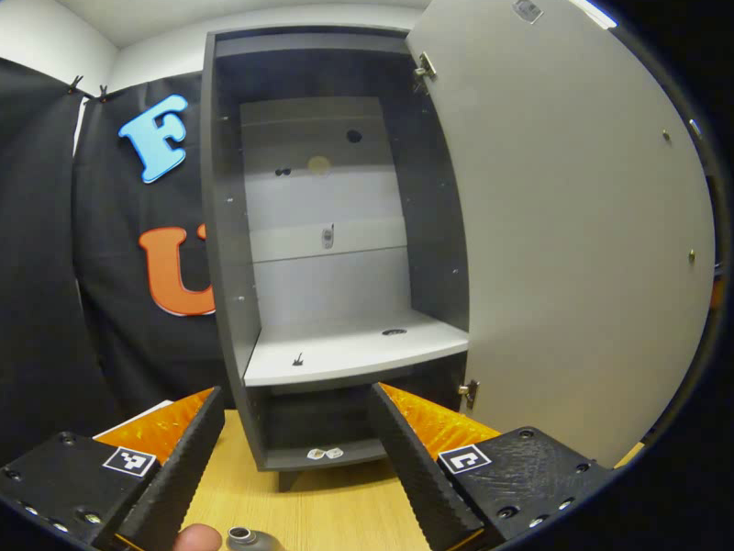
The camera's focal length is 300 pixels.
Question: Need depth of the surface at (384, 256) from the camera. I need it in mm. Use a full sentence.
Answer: The distance from the camera to the surface at (384, 256) comes out to 589 mm.

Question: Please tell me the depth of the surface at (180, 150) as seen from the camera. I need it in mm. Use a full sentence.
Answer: The camera is separated from the surface at (180, 150) by 637 mm.

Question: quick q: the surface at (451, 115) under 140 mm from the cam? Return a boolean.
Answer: False

